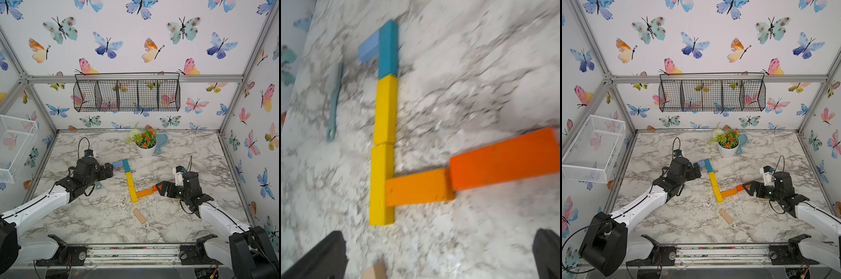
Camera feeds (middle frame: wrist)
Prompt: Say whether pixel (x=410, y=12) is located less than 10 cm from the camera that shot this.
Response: No

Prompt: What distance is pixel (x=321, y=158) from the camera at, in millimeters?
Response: 418

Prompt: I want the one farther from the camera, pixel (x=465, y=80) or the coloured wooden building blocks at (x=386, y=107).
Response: coloured wooden building blocks at (x=386, y=107)

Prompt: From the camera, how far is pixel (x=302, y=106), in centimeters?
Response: 55.4

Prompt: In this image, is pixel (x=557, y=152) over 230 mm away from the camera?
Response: No

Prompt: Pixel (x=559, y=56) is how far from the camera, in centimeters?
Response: 14.9

